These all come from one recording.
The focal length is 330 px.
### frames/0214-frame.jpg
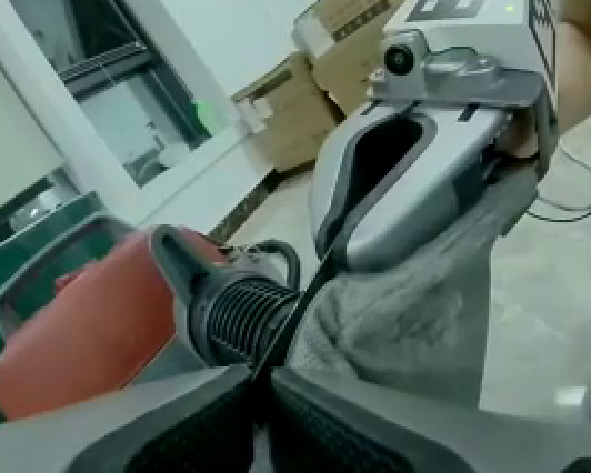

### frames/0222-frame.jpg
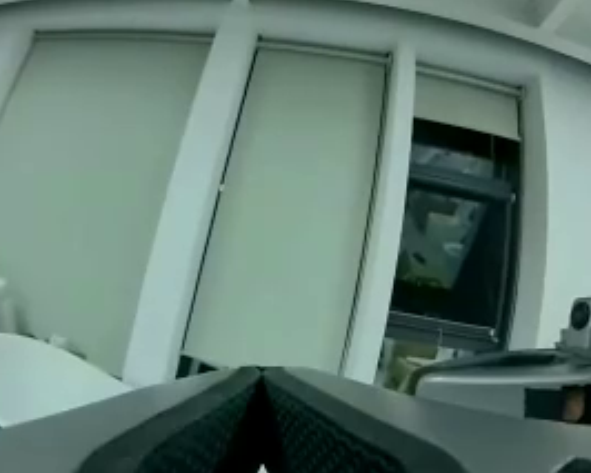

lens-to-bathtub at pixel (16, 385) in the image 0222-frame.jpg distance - 1082 millimetres
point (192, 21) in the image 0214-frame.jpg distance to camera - 1596 millimetres
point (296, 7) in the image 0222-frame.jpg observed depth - 1688 millimetres
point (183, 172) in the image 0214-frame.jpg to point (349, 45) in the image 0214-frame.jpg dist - 921 millimetres
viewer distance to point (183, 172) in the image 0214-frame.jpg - 1492 millimetres
